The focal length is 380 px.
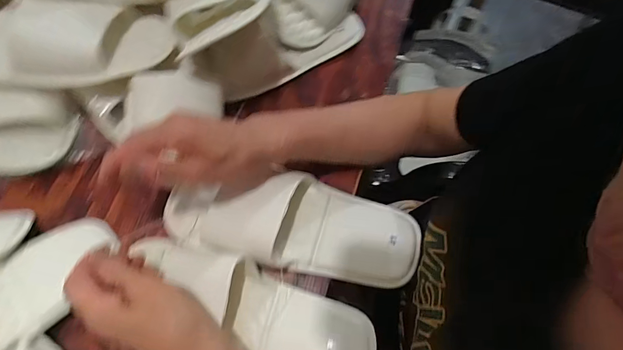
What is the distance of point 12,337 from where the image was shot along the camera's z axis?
0.355 metres

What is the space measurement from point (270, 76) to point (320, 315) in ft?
0.944

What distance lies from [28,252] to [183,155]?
22.0cm

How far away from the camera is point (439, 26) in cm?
105.5

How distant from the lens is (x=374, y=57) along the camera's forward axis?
0.520m

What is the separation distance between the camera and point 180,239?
397 millimetres

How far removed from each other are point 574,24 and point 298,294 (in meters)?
1.624

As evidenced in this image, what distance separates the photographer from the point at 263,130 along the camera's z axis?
13.60 inches

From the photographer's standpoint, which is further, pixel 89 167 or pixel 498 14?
pixel 498 14

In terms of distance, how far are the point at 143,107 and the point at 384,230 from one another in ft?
0.968

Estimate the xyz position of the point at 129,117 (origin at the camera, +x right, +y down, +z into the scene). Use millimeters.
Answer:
(-207, -66, 436)

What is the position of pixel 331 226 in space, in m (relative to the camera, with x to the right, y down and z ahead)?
(0.021, 0.054, 0.406)

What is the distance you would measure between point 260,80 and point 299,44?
0.069 metres

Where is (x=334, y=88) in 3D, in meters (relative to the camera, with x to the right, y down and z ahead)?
(0.030, -0.112, 0.496)

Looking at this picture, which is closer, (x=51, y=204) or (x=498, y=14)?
(x=51, y=204)

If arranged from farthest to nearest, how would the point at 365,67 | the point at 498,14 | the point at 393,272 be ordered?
the point at 498,14
the point at 365,67
the point at 393,272

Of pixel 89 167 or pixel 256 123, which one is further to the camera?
pixel 89 167

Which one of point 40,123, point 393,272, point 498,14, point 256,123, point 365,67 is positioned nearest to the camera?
point 256,123

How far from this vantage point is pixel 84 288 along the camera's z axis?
28.8 centimetres

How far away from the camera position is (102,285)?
11.60 inches

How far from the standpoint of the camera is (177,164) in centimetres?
30.9

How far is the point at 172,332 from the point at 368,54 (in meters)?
0.408

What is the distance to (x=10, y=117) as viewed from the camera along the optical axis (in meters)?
0.435
